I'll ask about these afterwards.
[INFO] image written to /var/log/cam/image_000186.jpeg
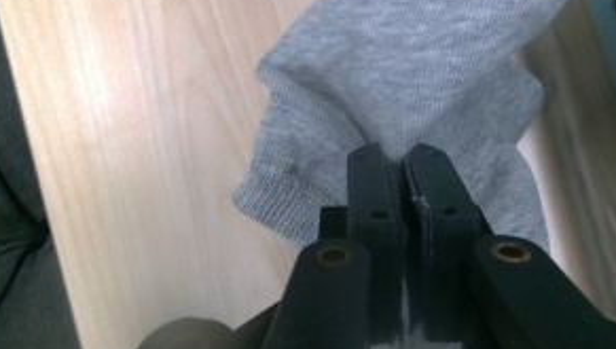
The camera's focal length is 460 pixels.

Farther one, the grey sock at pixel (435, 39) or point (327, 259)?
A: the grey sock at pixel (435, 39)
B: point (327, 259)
A
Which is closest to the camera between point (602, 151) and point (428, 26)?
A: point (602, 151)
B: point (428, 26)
B
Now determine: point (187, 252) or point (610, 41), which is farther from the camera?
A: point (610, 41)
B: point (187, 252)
B
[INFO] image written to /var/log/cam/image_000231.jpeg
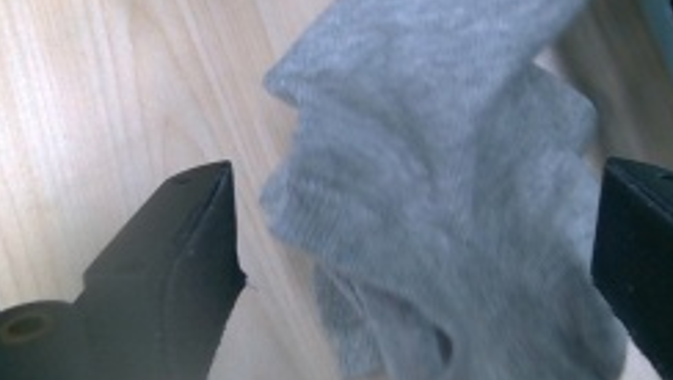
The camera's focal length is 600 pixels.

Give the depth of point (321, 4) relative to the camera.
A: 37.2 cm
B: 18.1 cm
B
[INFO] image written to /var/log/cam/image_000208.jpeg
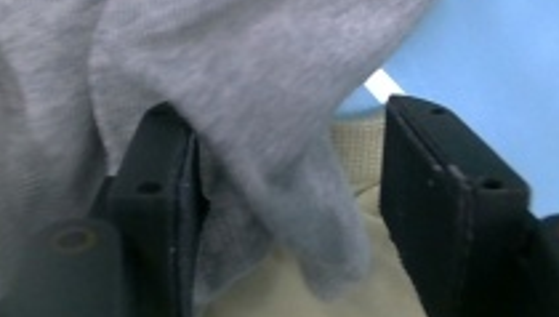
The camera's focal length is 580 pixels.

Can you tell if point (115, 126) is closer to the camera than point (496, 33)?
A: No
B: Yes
B
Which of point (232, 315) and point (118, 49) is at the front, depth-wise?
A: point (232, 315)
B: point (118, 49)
B
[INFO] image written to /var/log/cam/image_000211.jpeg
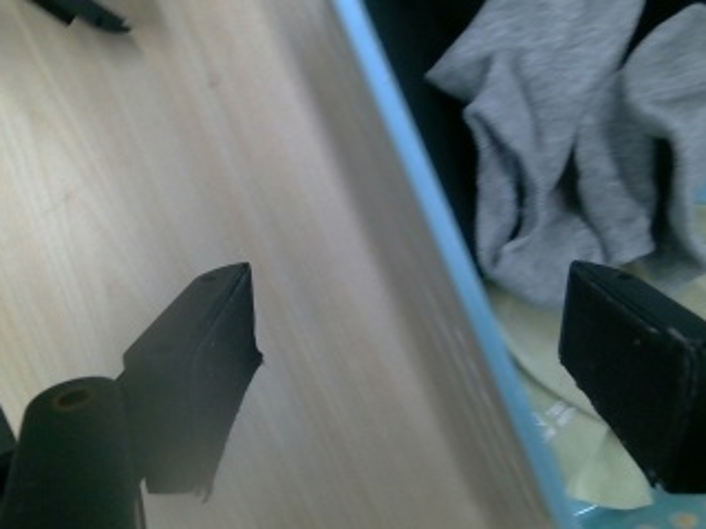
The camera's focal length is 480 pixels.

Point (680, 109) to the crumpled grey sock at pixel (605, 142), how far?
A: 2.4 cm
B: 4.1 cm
A
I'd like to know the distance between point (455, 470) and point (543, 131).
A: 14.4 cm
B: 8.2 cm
A
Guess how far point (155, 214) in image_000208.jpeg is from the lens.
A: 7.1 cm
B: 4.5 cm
A
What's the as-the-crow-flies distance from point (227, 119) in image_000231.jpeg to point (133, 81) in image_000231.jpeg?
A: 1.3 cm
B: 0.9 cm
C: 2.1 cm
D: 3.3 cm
D
